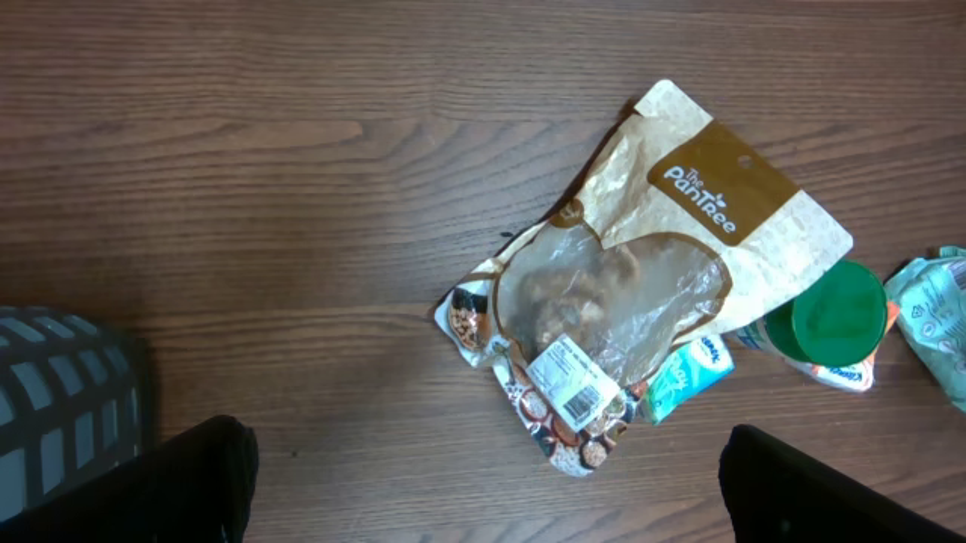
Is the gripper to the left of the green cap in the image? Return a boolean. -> true
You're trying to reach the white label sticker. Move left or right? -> right
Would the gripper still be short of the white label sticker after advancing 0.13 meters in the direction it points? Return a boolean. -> true
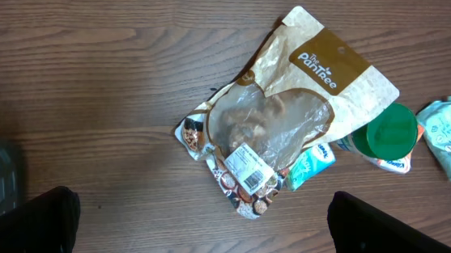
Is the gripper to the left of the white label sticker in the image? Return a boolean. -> true
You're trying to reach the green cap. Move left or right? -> right
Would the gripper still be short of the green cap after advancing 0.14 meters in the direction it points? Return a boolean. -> true
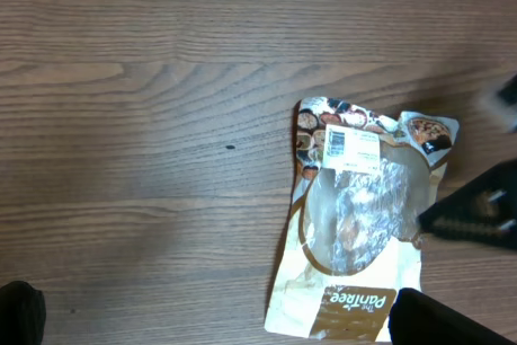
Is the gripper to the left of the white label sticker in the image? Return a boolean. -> true
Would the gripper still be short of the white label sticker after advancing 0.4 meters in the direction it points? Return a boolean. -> false
